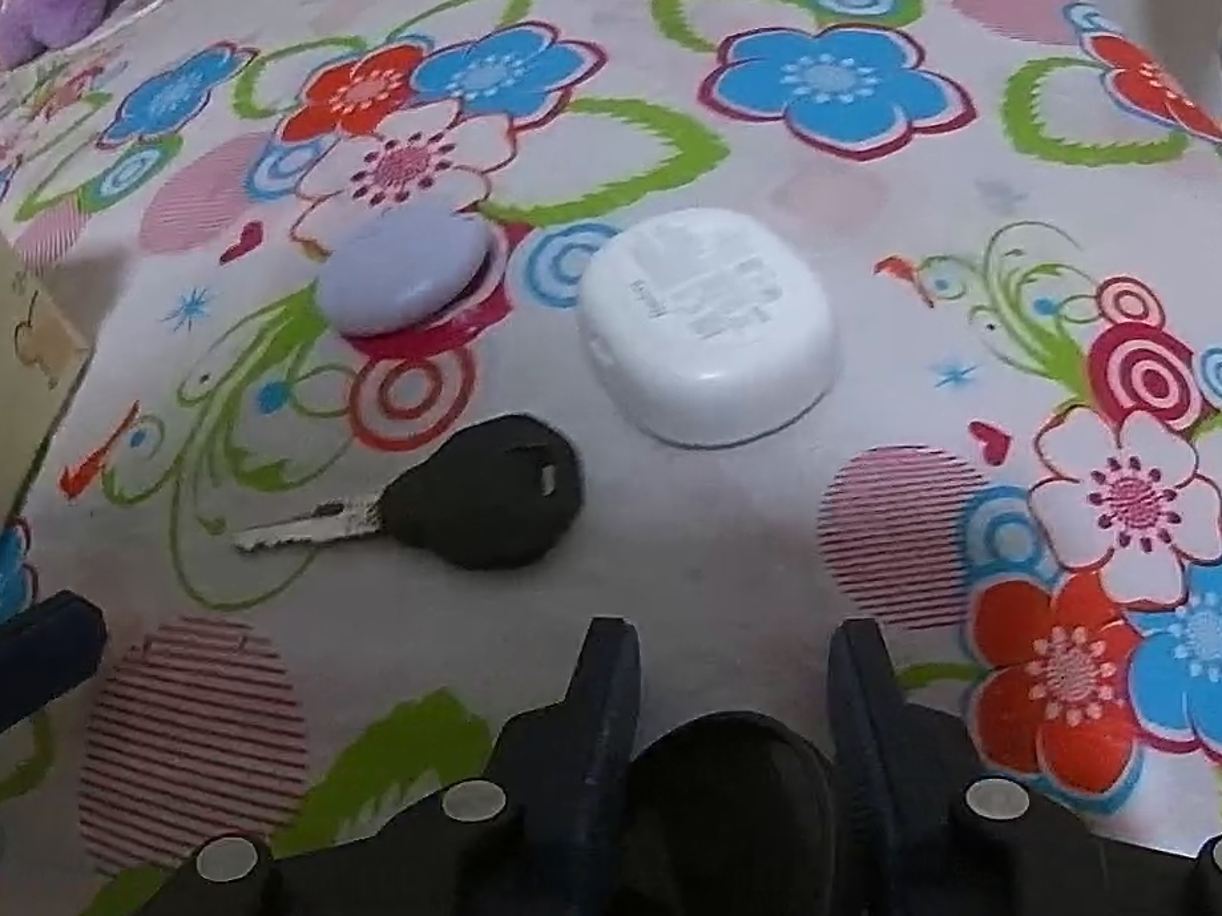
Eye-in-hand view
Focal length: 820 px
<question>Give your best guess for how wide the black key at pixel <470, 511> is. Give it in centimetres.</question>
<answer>3.4 cm</answer>
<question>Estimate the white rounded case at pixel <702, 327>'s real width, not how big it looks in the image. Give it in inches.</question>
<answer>1.8 in</answer>
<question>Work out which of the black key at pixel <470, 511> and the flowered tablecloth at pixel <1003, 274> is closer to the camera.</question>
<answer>the black key</answer>
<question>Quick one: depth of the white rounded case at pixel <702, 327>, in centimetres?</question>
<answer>14.5 cm</answer>
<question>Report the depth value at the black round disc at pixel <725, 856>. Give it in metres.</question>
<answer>0.096 m</answer>
